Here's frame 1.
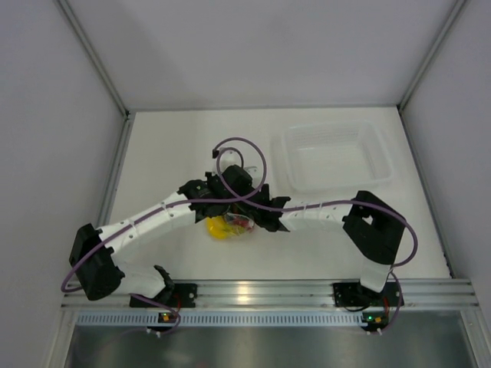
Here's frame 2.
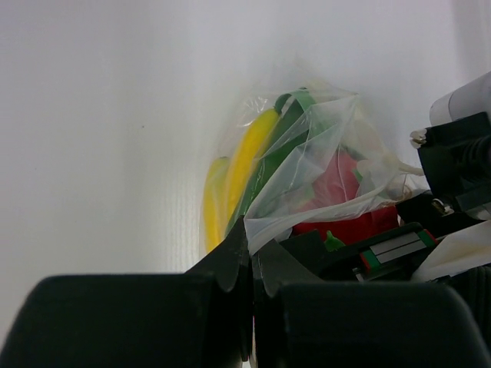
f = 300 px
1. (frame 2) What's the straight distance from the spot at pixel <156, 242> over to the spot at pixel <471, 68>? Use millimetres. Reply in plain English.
I'd say 342 mm.
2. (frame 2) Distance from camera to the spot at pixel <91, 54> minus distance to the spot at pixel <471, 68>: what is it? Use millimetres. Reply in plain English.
About 67 mm further away.
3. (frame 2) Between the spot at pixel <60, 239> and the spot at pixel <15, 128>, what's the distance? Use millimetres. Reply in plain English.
Around 138 mm, point to point.
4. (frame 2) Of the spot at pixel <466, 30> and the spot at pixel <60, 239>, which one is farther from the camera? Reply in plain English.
I think the spot at pixel <60, 239>.
